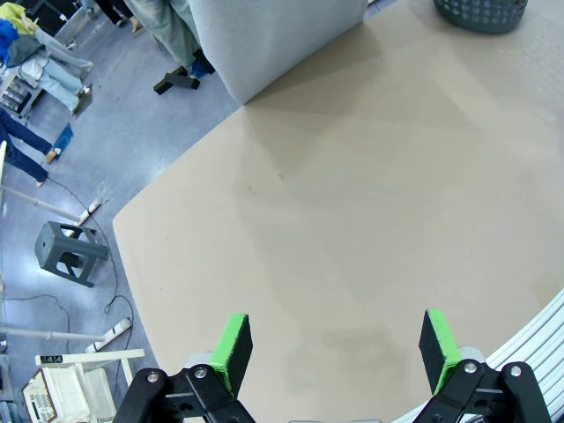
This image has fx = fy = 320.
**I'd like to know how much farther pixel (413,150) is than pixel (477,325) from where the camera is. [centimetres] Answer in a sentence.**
Pixel (413,150) is farther from the camera than pixel (477,325) by 9.9 cm.

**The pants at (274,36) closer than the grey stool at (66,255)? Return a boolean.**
True

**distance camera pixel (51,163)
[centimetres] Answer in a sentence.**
In this image, the depth of pixel (51,163) is roughly 258.1 cm.

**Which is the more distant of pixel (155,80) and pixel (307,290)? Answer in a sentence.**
For pixel (155,80) versus pixel (307,290), the deeper object is pixel (155,80).

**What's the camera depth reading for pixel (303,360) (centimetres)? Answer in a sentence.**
The photo places pixel (303,360) at a depth of 41.8 cm.

